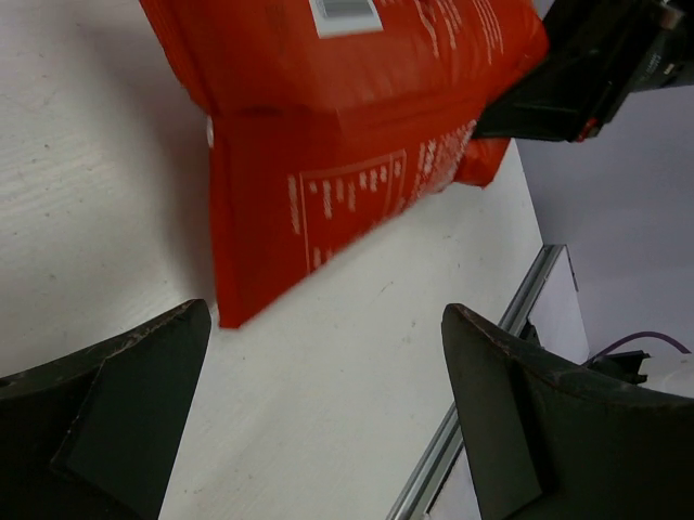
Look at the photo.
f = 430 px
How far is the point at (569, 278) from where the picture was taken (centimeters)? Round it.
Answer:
Its depth is about 70 centimeters.
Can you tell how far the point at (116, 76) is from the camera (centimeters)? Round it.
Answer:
It's about 21 centimeters away.
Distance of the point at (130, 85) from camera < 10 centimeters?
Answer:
No
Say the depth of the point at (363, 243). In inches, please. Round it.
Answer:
That's 13 inches.
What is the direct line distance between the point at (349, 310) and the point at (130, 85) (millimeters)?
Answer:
It's about 203 millimeters.
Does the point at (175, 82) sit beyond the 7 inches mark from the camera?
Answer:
Yes
